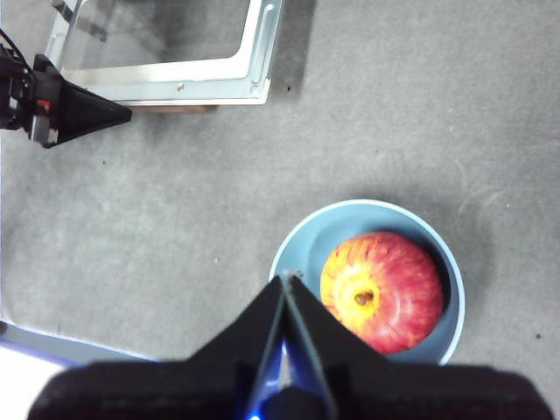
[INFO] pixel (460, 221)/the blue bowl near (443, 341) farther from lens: Pixel (460, 221)
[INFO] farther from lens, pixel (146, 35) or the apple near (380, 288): Pixel (146, 35)
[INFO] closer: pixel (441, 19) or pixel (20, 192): Pixel (441, 19)
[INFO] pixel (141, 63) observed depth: 43.8 centimeters
